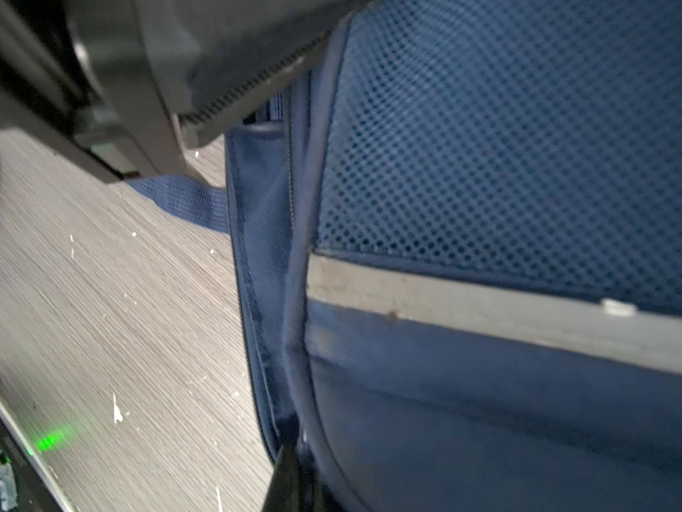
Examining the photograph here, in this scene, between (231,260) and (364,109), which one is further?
(231,260)

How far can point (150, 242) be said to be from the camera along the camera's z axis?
21.5 centimetres

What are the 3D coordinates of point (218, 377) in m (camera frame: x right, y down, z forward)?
(-0.078, 0.072, 0.198)

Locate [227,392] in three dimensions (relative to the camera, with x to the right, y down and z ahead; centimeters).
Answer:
(-7.2, 8.0, 19.7)

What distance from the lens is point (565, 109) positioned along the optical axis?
2.51 inches

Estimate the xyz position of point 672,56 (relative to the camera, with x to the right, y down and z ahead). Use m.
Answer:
(0.056, -0.032, 0.062)

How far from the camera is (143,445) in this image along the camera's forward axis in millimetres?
220

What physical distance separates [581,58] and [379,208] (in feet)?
0.142

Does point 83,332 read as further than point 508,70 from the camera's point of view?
Yes

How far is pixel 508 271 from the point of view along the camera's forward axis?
6.2cm

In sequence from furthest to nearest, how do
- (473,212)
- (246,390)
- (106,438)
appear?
(106,438), (246,390), (473,212)

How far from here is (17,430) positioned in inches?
10.55

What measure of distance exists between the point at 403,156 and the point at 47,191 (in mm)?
311

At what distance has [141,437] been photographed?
22.0 cm

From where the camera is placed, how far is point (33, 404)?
0.260 m

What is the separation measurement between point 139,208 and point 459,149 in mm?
223

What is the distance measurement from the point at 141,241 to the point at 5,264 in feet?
0.566

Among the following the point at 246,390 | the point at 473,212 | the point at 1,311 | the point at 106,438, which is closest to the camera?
the point at 473,212

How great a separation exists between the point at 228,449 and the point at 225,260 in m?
0.111

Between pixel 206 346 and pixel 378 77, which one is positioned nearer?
pixel 378 77

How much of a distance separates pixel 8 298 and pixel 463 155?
0.387 m

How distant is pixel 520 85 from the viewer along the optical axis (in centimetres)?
6.5

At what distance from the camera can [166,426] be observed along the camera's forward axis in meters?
0.212
